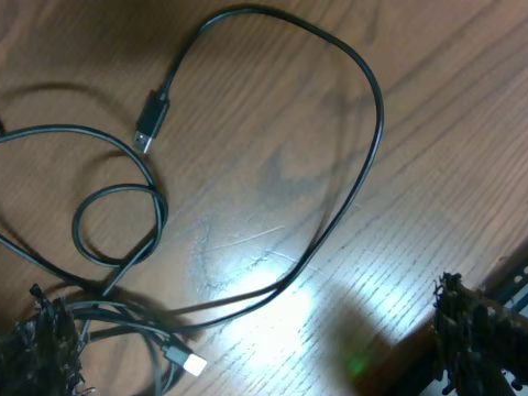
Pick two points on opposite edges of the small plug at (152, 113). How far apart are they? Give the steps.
Real size ≈ 4.3 cm
Edges: (138, 149), (161, 94)
Size in the image = sqrt((161 - 138)^2 + (149 - 94)^2) = 60 px
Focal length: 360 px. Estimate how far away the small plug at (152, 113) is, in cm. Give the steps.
Depth = focal length * real size / size in the image = 360 * 4.3 / 60 = 25.8 cm
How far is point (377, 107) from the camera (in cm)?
26.1
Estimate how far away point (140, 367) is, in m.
0.29
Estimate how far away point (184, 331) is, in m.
0.28
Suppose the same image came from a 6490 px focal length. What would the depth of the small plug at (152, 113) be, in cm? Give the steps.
Depth = focal length * real size / size in the image = 6490 * 4.3 / 60 = 465.1 cm
